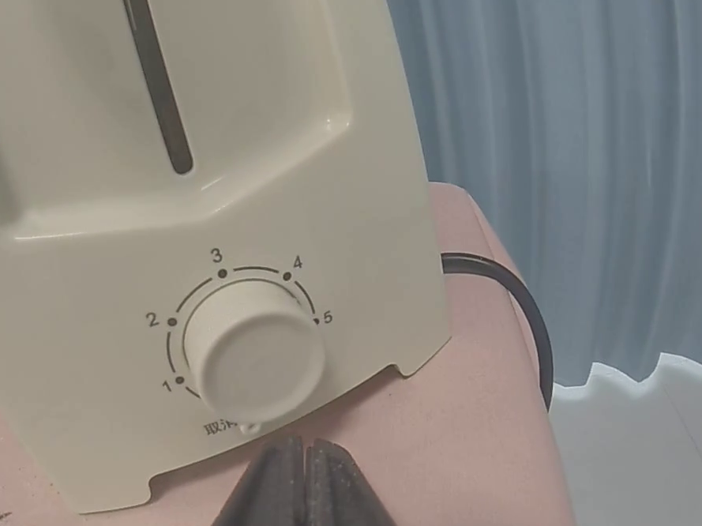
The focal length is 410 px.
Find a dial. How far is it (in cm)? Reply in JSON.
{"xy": [260, 362], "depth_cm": 8.2}
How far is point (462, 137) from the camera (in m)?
0.759
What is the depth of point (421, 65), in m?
0.707
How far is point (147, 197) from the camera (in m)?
0.081
